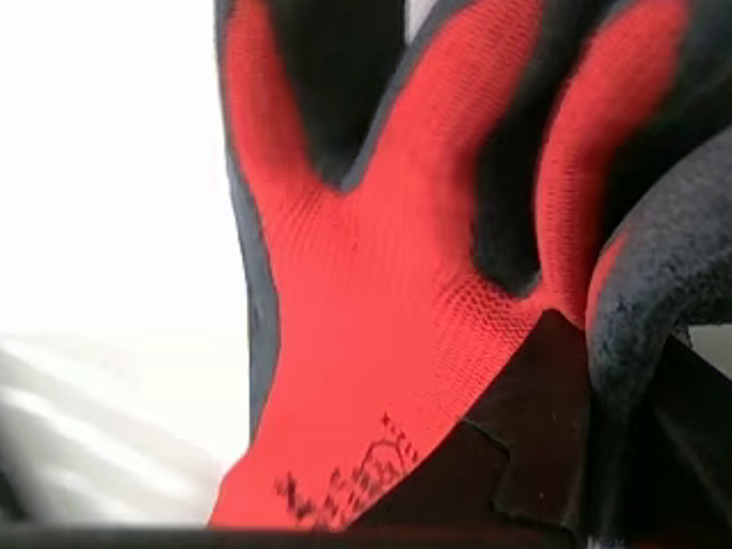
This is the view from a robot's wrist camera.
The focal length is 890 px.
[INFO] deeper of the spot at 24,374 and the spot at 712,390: spot at 24,374
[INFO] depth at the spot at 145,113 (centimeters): 21.2
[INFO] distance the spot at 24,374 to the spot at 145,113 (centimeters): 8.4
